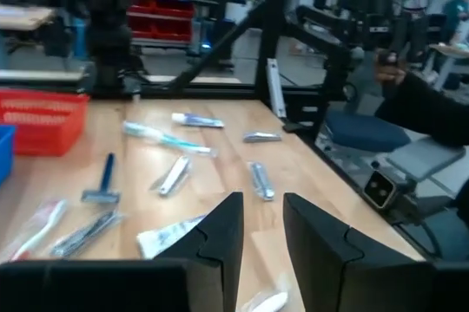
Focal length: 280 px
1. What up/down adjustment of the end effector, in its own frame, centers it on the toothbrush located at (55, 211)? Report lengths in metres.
Down: 0.109 m
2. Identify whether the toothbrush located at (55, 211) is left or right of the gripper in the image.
Left
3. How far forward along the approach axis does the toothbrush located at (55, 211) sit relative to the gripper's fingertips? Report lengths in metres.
0.179 m
